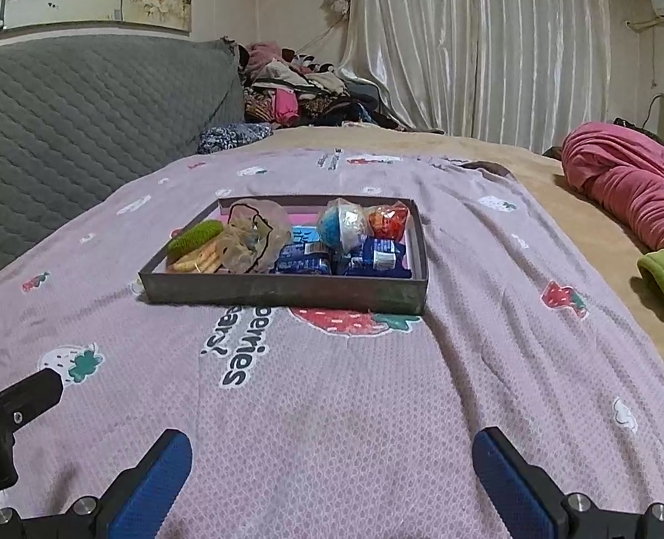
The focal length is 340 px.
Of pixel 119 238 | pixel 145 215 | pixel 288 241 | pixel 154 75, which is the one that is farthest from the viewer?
pixel 154 75

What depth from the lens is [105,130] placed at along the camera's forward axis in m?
0.78

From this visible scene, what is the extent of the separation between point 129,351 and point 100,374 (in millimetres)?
35

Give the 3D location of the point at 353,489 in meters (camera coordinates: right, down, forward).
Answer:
(0.011, 0.112, 0.149)

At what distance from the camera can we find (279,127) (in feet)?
5.63

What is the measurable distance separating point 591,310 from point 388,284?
22.7 centimetres

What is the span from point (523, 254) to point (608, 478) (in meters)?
0.30

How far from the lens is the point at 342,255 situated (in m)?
0.33

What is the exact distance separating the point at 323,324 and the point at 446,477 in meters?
0.17

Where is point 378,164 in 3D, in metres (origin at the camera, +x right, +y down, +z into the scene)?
(0.103, -0.239, 0.741)

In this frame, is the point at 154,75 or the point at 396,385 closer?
the point at 396,385

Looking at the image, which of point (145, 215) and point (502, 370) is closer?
point (502, 370)

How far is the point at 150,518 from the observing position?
64 millimetres

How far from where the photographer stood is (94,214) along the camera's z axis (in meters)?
0.59

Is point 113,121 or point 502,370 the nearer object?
point 502,370

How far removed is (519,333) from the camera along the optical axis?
0.844 ft

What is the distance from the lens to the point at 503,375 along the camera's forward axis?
21.5 centimetres

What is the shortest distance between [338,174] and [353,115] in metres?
1.42

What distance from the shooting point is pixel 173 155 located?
109.6 cm

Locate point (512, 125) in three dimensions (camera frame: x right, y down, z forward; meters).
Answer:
(1.410, -1.222, 2.294)

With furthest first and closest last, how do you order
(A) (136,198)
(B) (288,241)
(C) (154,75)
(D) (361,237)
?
(C) (154,75), (A) (136,198), (B) (288,241), (D) (361,237)

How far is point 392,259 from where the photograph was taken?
13.05 inches

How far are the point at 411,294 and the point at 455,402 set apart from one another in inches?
4.62
